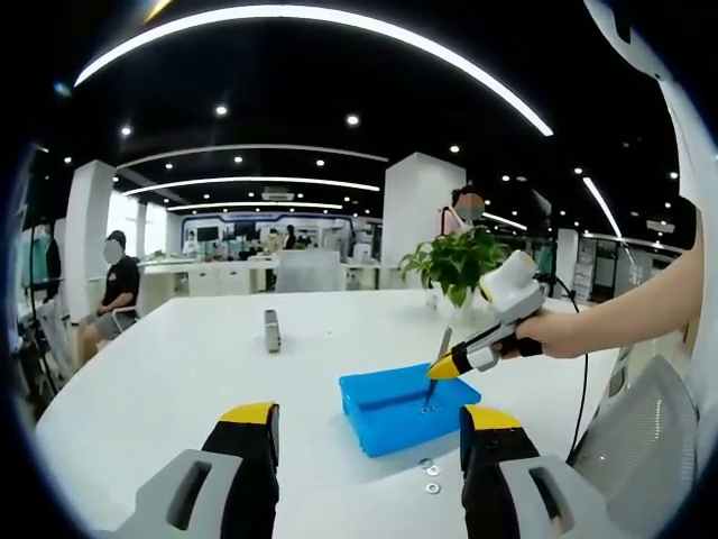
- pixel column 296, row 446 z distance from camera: 9.2 inches
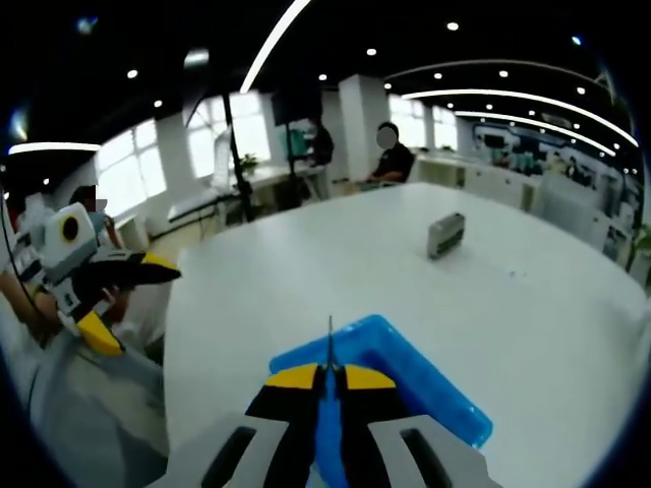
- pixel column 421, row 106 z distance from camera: 169.2 inches
